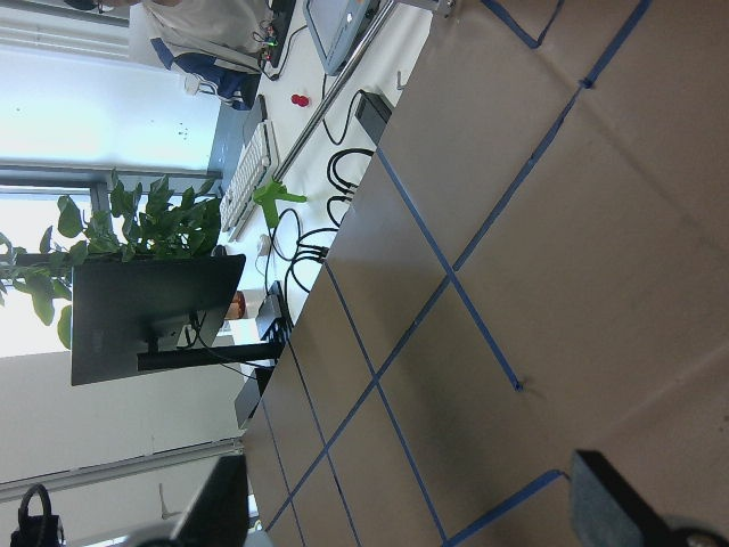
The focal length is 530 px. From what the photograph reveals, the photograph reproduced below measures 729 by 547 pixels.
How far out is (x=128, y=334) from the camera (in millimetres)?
1144

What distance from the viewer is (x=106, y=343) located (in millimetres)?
1142

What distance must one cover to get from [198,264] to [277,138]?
0.394 m

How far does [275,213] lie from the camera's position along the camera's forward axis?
3.808 ft

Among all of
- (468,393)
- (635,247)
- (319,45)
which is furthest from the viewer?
(319,45)

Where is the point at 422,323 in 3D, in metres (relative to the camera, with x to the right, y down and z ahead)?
(0.071, 0.064, 0.687)

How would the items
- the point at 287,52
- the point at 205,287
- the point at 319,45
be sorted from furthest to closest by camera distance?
1. the point at 287,52
2. the point at 205,287
3. the point at 319,45

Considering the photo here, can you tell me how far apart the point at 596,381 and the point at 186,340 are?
1.030 meters

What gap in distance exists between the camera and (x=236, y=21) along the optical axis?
5.001 feet

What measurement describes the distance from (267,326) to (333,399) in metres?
0.458

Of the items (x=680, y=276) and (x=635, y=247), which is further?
(x=635, y=247)

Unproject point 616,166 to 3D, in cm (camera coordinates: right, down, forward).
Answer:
(20.8, -8.9, 44.2)

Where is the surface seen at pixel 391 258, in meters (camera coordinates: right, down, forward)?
(0.034, -0.022, 0.741)

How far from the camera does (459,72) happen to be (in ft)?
1.974

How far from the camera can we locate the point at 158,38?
59.61 inches

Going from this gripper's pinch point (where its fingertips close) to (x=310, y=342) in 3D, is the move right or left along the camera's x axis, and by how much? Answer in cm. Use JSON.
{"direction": "left", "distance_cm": 11.7}

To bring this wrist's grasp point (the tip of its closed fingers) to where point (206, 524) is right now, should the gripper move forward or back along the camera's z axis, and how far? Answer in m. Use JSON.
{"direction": "back", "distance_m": 0.049}

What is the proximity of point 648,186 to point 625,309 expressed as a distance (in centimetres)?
10.2

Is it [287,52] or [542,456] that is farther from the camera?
[287,52]

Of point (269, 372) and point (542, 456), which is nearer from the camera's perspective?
point (542, 456)

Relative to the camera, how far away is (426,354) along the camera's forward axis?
26.78 inches

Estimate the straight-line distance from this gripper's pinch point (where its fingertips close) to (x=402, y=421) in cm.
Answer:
59.3

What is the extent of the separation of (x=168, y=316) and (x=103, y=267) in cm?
22.0

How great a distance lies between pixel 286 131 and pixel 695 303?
3.264ft

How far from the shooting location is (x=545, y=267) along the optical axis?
1.676 feet

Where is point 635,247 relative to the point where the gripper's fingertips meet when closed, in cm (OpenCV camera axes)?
(20.6, -7.9, 27.1)

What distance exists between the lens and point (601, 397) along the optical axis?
464 mm
